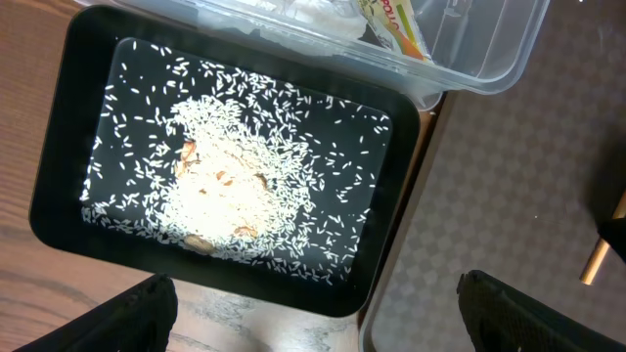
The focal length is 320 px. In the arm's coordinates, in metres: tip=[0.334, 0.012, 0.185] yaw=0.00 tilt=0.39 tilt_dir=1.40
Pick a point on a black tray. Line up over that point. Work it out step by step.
Black tray: pixel (103, 24)
Where the gripper would land: (299, 198)
Error right in the picture ~ -0.153 m
Error up in the picture ~ 0.139 m
Picture right, in the arm's axes = (cos(yaw), sin(yaw)) = (cos(0.00), sin(0.00)) = (1.000, 0.000)
Picture up, in the arm's axes = (-sin(yaw), cos(yaw)) = (0.000, 1.000)
Move = error right * picture right + error up * picture up = -0.153 * (1.000, 0.000) + 0.139 * (0.000, 1.000) = (-0.153, 0.139) m
New position = tip + move = (0.334, 0.012) + (-0.153, 0.139) = (0.181, 0.151) m
Distance to move = sqrt((-0.153)**2 + 0.139**2) = 0.207 m
Lined up to begin with (within 0.02 m)? 0.207 >= 0.02, so no
